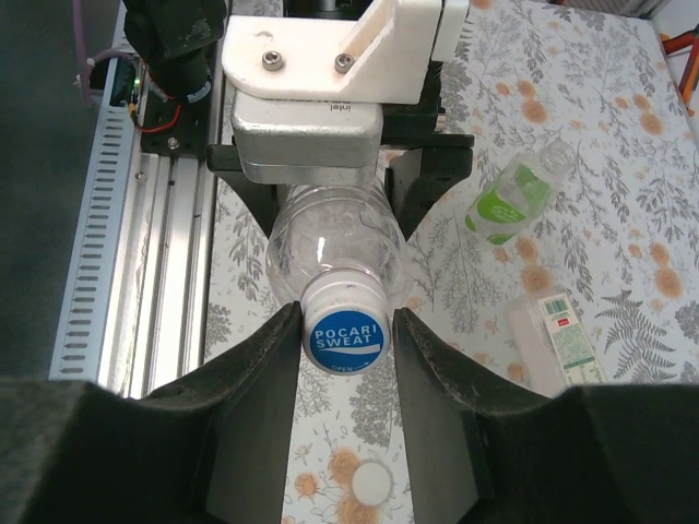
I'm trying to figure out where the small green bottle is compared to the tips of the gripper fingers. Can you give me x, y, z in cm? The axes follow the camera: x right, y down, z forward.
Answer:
17.0, -9.1, 26.3
